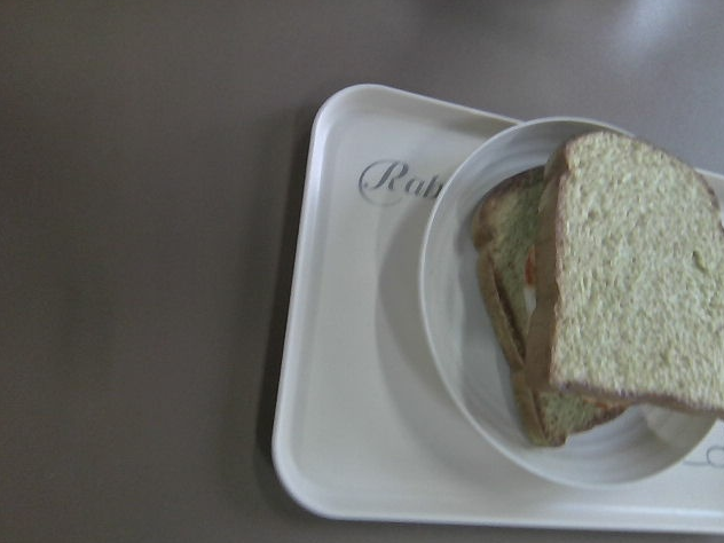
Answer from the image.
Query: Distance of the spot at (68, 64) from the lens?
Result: Somewhere near 10.3 inches.
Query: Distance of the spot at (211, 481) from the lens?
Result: Somewhere near 9.5 inches.
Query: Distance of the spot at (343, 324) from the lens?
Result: Somewhere near 10.7 inches.
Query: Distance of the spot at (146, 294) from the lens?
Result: Somewhere near 9.8 inches.
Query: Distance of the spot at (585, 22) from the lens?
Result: Somewhere near 14.6 inches.
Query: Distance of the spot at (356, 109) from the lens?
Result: Somewhere near 11.9 inches.
